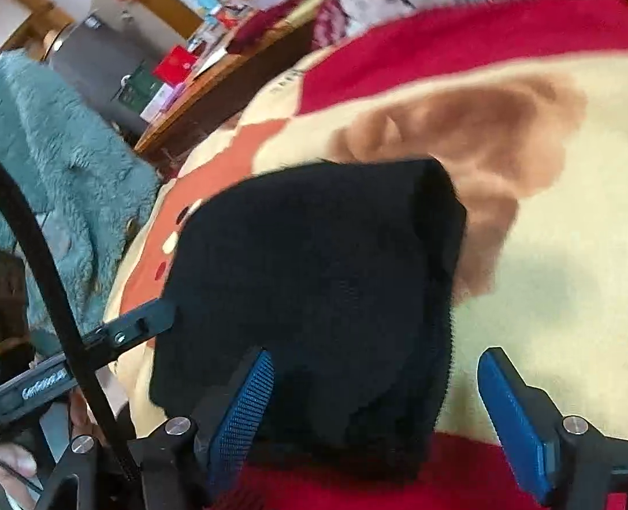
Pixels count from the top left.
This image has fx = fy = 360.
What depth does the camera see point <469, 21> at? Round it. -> Looking through the camera, point <469, 21> is about 9 inches away.
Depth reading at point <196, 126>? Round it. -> In this image, the depth of point <196, 126> is roughly 47 inches.
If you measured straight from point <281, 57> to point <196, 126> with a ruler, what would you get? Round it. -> In the real scene, point <281, 57> and point <196, 126> are separated by 21 inches, point to point.
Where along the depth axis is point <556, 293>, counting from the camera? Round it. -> Point <556, 293> is at a depth of 5 inches.
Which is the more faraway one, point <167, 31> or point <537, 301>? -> Measured from the camera, the farther of point <167, 31> and point <537, 301> is point <167, 31>.
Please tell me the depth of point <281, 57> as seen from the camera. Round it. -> The camera is separated from point <281, 57> by 30 inches.
